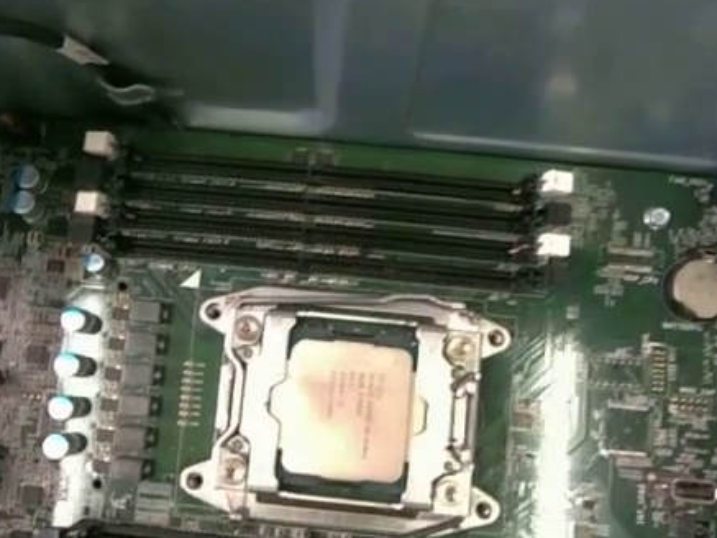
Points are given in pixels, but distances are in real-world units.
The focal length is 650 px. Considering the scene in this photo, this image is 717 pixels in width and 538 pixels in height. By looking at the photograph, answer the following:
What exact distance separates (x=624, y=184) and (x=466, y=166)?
0.181 ft

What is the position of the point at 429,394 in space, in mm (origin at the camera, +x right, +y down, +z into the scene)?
(22, 40, 209)

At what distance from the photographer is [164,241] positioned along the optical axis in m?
0.218

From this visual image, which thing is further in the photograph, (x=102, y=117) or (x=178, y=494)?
(x=102, y=117)

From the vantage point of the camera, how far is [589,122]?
210mm

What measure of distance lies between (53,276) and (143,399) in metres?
0.055

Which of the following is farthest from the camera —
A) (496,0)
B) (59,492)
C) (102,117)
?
(102,117)

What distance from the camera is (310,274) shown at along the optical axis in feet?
0.726

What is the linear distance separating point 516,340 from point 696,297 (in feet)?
0.198

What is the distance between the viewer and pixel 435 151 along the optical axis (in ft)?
0.764

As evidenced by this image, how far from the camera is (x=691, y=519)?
213 millimetres

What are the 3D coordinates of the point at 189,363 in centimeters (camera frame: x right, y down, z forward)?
(-5.7, 3.2, 21.3)

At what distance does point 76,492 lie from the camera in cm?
20.2

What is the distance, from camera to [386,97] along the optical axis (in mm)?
203

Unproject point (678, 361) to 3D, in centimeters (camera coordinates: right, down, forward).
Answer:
(10.7, 3.1, 22.4)

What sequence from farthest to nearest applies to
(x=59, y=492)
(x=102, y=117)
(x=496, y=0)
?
(x=102, y=117), (x=59, y=492), (x=496, y=0)

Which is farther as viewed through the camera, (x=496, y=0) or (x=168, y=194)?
(x=168, y=194)

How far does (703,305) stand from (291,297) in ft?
0.445

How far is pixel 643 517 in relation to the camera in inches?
8.37

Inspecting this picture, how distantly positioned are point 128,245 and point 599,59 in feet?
0.498

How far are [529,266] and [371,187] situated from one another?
58 millimetres

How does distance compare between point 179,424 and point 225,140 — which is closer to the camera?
point 179,424

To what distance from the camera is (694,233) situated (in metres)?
0.233
